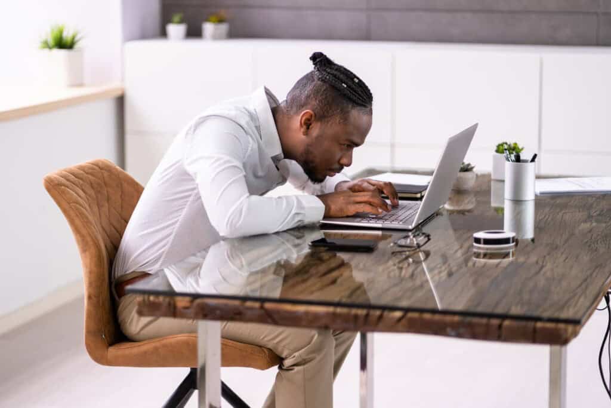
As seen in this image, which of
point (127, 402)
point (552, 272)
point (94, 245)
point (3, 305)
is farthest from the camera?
point (3, 305)

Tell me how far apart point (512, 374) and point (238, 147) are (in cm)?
241

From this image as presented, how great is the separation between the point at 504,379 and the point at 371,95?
2063 mm

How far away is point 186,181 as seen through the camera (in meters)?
4.25

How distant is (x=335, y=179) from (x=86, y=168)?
0.88 metres

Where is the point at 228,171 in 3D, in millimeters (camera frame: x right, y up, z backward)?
(-188, 79, -3846)

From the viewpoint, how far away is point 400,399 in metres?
5.70

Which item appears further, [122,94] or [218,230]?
[122,94]

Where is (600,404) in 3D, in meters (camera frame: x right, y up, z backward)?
(1.05, -0.71, -5.58)

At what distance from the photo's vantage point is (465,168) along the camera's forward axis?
204 inches

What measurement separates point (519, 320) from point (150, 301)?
74 cm

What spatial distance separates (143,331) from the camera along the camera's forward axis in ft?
13.5

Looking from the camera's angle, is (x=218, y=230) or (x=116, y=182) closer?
(x=218, y=230)

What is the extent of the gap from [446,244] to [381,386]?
2181 mm

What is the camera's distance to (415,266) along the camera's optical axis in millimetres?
3432

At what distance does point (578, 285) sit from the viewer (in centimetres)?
320

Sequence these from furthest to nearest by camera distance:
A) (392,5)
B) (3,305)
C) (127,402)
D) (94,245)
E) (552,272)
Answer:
(392,5)
(3,305)
(127,402)
(94,245)
(552,272)

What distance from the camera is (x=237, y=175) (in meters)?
3.86

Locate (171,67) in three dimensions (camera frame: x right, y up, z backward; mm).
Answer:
(-694, 708, -8147)

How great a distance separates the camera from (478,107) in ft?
24.3

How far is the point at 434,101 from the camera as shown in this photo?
7.50 meters

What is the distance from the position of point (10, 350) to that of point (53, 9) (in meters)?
2.50

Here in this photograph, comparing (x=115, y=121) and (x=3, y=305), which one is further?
(x=115, y=121)
